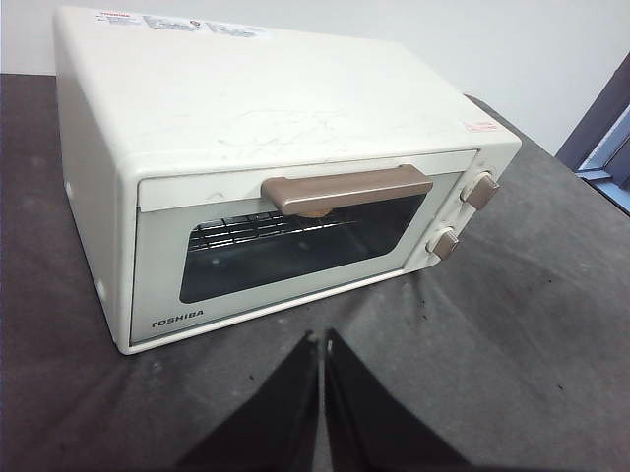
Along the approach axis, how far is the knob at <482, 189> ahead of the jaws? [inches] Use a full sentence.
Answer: Looking down the gripper's axis, the fingertips are behind the knob at <482, 189> by 12.1 in.
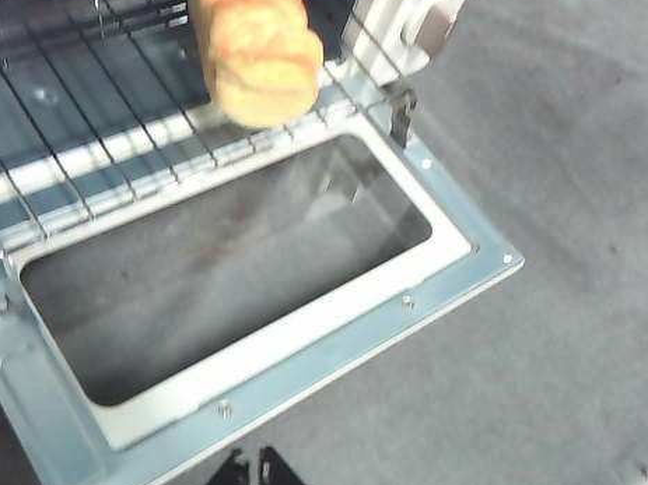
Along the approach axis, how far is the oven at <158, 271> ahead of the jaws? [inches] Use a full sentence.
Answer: Looking down the gripper's axis, the fingertips are behind the oven at <158, 271> by 9.6 in.
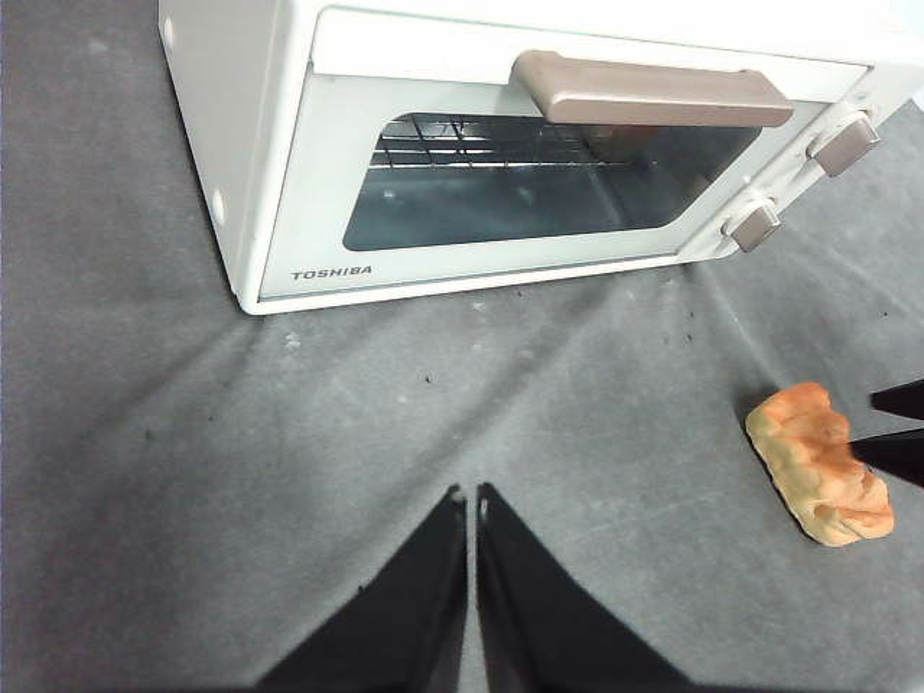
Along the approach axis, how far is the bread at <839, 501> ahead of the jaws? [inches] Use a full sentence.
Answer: Looking down the gripper's axis, the fingertips are behind the bread at <839, 501> by 8.9 in.
